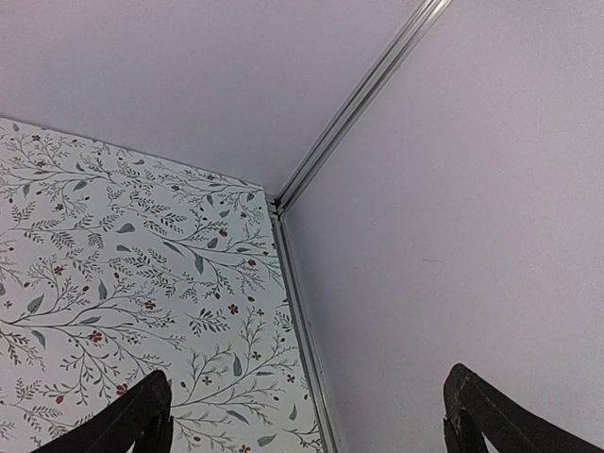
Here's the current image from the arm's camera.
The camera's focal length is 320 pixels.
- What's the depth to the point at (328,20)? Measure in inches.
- It's about 18.6 inches away.
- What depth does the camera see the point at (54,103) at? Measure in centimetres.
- The point at (54,103) sits about 44.1 centimetres away.
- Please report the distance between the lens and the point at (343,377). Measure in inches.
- Its depth is about 18.4 inches.
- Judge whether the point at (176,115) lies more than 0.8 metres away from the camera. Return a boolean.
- false
